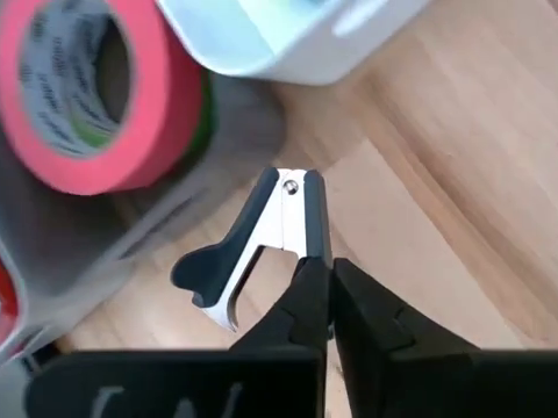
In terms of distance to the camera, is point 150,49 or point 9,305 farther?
point 9,305

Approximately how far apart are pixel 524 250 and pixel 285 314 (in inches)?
5.79

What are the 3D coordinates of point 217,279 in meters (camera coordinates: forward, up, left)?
(0.128, -0.024, 0.020)

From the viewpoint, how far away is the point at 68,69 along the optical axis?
22.4cm

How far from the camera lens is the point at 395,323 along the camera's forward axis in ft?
0.22

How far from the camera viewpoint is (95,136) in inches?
8.44

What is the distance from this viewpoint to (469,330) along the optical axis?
0.18m

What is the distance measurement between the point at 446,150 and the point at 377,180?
3.6 centimetres

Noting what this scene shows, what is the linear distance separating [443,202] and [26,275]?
0.20 metres

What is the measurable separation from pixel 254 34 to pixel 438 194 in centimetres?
11.2

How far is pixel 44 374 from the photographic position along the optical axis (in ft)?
0.11

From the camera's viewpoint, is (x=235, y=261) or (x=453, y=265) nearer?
(x=235, y=261)

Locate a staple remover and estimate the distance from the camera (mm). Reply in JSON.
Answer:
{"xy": [259, 237], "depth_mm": 124}

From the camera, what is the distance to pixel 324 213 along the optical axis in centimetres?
12.3

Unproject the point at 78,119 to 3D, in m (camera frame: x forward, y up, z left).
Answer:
(0.222, 0.052, 0.115)

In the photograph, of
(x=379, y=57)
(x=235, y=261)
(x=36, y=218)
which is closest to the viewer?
(x=235, y=261)

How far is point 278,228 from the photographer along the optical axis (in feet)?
0.40

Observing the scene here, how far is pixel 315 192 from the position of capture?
0.403ft
